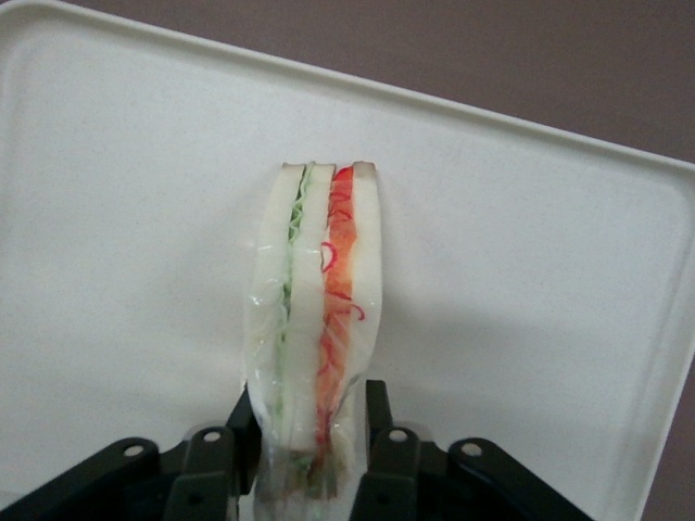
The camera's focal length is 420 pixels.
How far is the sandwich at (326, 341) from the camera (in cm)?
13.1
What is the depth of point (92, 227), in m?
0.209
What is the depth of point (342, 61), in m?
0.208
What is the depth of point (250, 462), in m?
0.129
